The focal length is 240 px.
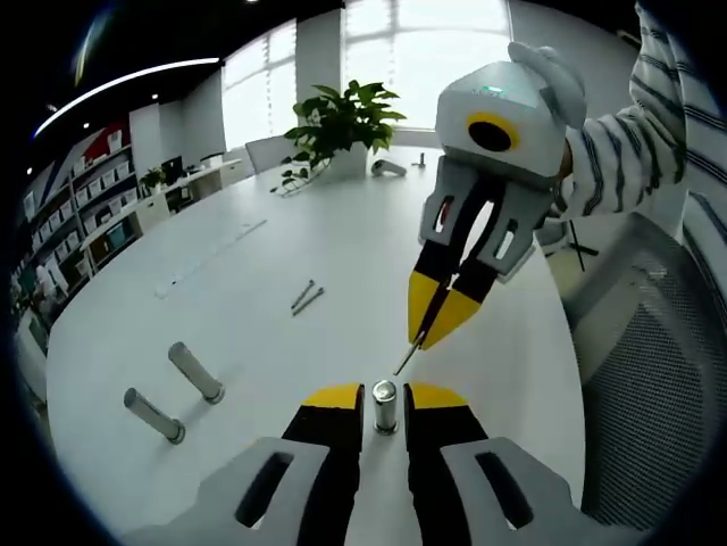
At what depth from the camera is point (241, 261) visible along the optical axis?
1.169 ft

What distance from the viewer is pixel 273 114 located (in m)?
2.470

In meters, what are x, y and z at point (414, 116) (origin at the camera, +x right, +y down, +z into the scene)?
(0.333, -1.593, 1.979)

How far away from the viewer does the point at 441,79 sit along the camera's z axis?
5.431 feet

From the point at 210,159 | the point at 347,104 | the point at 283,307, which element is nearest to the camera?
the point at 283,307

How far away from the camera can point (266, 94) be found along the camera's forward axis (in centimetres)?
231.4

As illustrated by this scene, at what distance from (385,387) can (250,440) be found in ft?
0.421

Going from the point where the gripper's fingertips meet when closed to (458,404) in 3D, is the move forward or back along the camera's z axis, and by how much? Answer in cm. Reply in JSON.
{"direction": "back", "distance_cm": 3.0}

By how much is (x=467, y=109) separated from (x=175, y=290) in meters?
0.445

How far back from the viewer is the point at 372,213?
495 millimetres

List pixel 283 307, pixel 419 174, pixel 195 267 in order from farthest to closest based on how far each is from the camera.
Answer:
pixel 419 174 > pixel 195 267 > pixel 283 307

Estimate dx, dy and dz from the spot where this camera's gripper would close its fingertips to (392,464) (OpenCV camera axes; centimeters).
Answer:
(0.5, 7.2, 1.8)

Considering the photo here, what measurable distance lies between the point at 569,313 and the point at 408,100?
2432 millimetres

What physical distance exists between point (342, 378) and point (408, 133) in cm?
243.8

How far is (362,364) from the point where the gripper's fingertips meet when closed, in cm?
9.4

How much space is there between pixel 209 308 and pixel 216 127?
4.501 m

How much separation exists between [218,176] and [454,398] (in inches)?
126.97

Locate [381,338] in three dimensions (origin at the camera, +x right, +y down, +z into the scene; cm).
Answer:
(0.1, 5.8, 23.0)

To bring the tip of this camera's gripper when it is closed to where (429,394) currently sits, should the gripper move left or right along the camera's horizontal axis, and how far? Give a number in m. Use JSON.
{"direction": "right", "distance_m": 0.018}

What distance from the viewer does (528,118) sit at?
7.6cm

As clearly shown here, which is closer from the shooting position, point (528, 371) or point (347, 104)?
point (528, 371)

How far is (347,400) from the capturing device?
3.49 inches

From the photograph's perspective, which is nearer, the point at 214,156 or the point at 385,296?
the point at 385,296

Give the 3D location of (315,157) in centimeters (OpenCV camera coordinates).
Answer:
(-20.1, -37.4, 66.2)

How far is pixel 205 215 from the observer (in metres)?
0.593

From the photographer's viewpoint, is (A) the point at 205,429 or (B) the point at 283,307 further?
(B) the point at 283,307

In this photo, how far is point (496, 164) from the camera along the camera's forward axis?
0.387 ft
